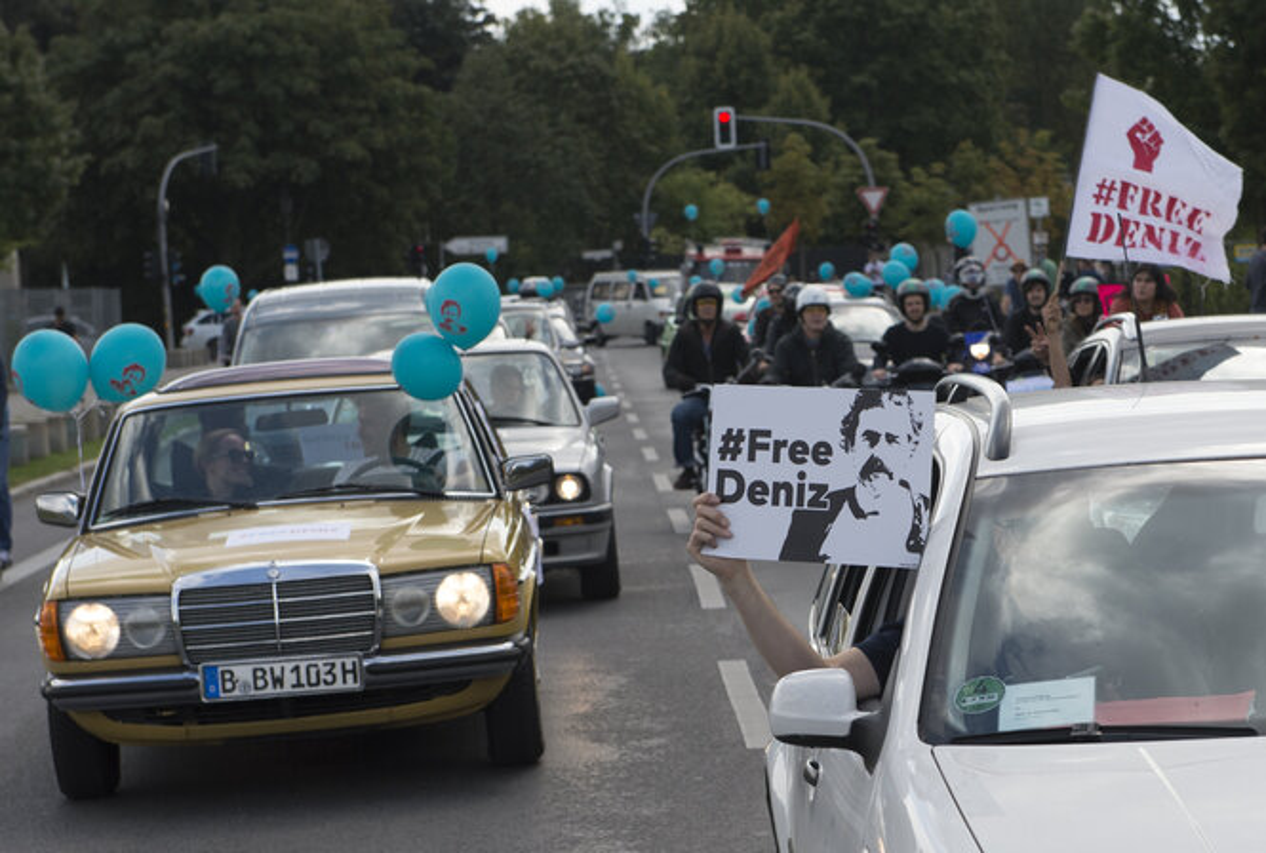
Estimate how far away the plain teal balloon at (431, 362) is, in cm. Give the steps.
Edge pixels: (391, 366), (462, 366)
Real size ≈ 28.1 cm
Size in the image = 462 - 391 = 71 px
Focal length ≈ 2170 px
Depth = focal length * real size / size in the image = 2170 * 28.1 / 71 = 858.8 cm
